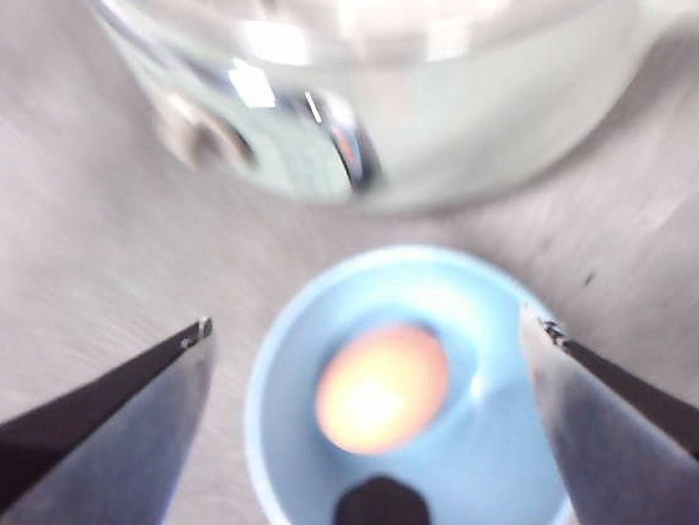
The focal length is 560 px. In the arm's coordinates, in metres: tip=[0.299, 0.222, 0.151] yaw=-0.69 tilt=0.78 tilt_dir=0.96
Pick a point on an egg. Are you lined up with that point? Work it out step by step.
Egg: pixel (381, 391)
Going straight down, the gripper lands at: (388, 385)
Error right in the picture ~ -0.002 m
Error up in the picture ~ -0.002 m
Picture right, in the arm's axes = (cos(yaw), sin(yaw)) = (cos(-0.69), sin(-0.69)) = (0.771, -0.637)
Picture up, in the arm's axes = (-sin(yaw), cos(yaw)) = (0.637, 0.771)
Move = error right * picture right + error up * picture up = -0.002 * (0.771, -0.637) + (-0.002) * (0.637, 0.771) = (-0.003, 0.000) m
Target = tip + move = (0.299, 0.222) + (-0.003, 0.000) = (0.296, 0.222) m
Length of the move = sqrt((-0.003)**2 + 0.000**2) = 0.003 m
Lined up (within 0.02 m)? 0.003 < 0.02, so yes
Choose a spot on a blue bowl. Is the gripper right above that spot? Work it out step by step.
Blue bowl: pixel (480, 465)
Going straight down, the gripper lands at: (388, 385)
Error right in the picture ~ 0.037 m
Error up in the picture ~ -0.028 m
Picture right, in the arm's axes = (cos(yaw), sin(yaw)) = (cos(-0.69), sin(-0.69)) = (0.771, -0.637)
Picture up, in the arm's axes = (-sin(yaw), cos(yaw)) = (0.637, 0.771)
Move = error right * picture right + error up * picture up = 0.037 * (0.771, -0.637) + (-0.028) * (0.637, 0.771) = (0.011, -0.045) m
Target = tip + move = (0.299, 0.222) + (0.011, -0.045) = (0.310, 0.177) m
Length of the move = sqrt(0.011**2 + (-0.045)**2) = 0.046 m
Lined up (within 0.02 m)? 0.046 >= 0.02, so no
